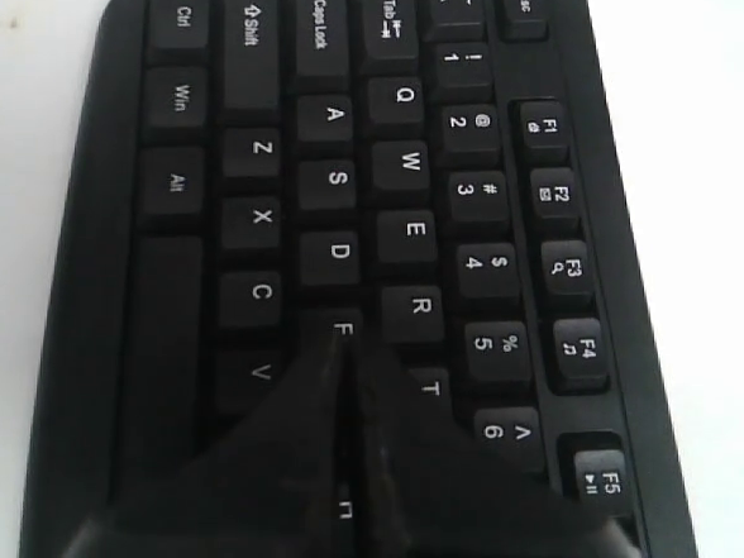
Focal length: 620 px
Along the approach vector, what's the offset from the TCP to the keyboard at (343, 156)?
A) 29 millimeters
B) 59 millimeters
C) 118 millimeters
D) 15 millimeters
B)
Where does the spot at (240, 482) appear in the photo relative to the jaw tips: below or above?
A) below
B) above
A)
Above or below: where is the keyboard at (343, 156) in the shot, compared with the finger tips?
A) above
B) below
A)
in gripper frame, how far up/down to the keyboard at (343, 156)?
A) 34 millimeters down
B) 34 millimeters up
B)
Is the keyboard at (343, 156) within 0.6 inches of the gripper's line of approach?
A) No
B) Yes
A)
